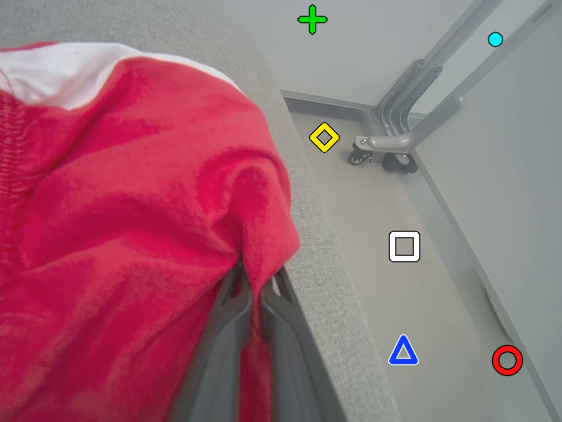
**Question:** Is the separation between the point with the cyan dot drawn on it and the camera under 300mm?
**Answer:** No.

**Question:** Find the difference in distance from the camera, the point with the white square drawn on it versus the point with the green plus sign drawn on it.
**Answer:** Approx. 166mm.

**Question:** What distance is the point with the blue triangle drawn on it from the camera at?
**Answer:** Approx. 597mm.

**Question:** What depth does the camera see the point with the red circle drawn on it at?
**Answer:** Approx. 678mm.

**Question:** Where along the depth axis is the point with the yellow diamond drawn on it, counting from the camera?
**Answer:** Approx. 853mm.

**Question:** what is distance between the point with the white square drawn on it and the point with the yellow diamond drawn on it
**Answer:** Approx. 368mm.

